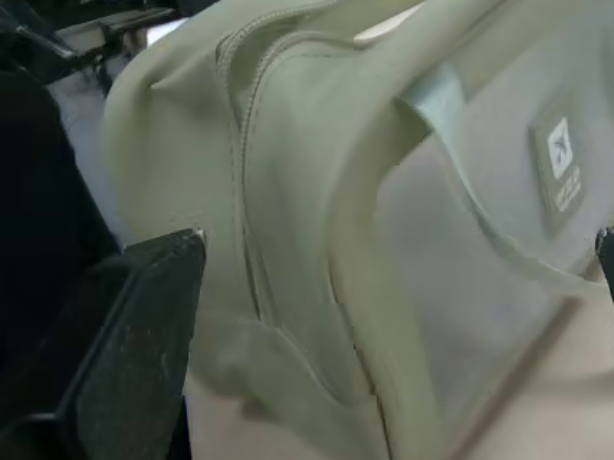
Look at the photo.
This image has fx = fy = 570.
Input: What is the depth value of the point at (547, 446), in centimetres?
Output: I'd estimate 20 centimetres.
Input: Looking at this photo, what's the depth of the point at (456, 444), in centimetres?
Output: Around 21 centimetres.
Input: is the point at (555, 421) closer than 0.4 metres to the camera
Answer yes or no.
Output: Yes.
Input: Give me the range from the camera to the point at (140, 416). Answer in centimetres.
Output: 7 centimetres.
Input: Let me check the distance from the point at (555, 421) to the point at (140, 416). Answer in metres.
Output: approx 0.18 metres
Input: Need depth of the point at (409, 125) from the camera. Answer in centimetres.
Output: 15 centimetres, roughly.
